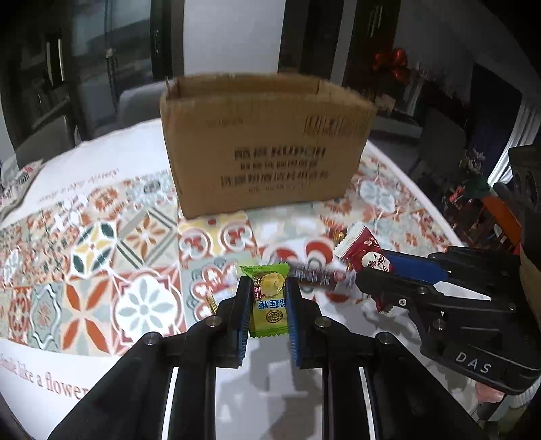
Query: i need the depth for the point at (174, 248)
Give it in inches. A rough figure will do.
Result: 9
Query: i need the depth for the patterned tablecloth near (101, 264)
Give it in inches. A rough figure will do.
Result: 8
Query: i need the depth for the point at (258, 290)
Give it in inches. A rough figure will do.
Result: 5
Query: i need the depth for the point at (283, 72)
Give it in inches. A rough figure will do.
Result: 106
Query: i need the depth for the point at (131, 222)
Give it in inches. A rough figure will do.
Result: 10
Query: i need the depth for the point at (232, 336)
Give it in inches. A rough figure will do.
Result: 3
